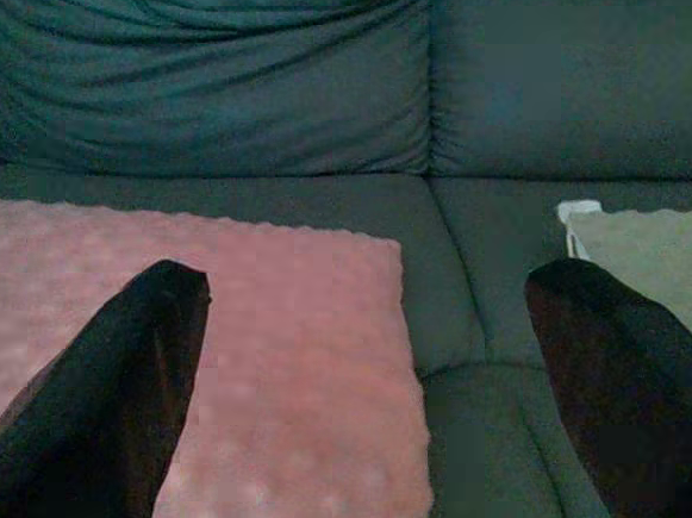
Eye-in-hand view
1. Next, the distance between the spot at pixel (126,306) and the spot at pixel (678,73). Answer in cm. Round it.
59
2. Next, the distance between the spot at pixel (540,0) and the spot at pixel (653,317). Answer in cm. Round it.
52
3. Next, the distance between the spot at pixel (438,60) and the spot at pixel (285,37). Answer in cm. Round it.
17
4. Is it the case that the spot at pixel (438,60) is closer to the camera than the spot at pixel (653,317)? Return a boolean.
false
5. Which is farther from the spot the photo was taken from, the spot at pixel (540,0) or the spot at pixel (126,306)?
spot at pixel (540,0)
